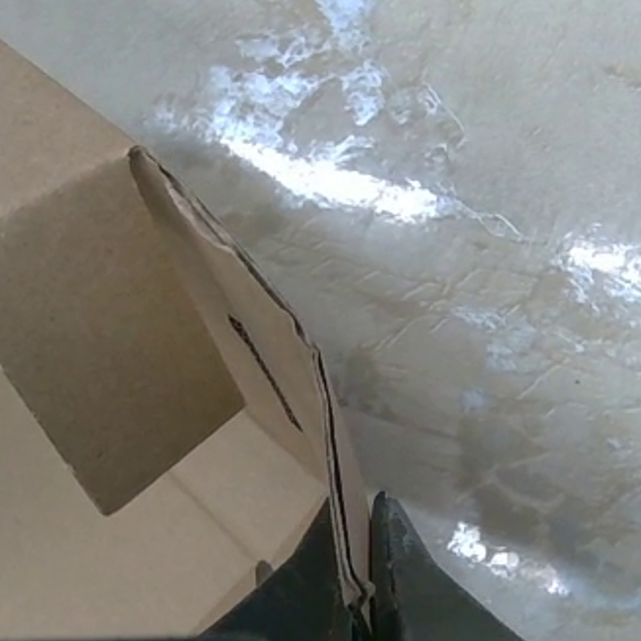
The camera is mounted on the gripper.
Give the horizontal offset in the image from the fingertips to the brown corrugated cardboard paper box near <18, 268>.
Probably 4.6 centimetres to the left.
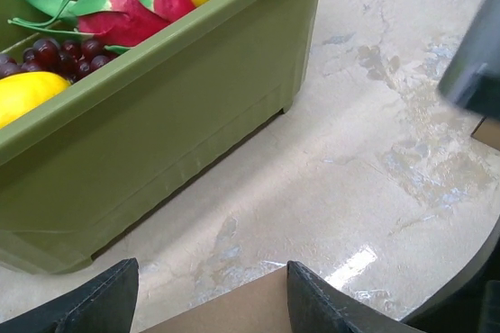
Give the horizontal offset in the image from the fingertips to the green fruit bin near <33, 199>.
Probably 10.5 centimetres to the left.
